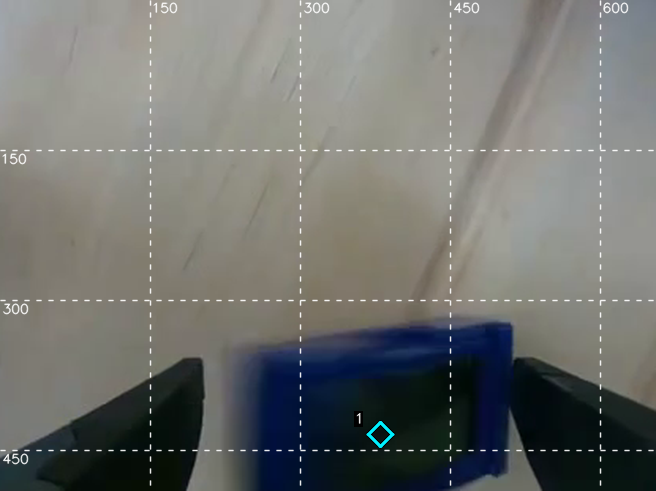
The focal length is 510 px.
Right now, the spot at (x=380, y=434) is 12 millimetres from the gripper tips.
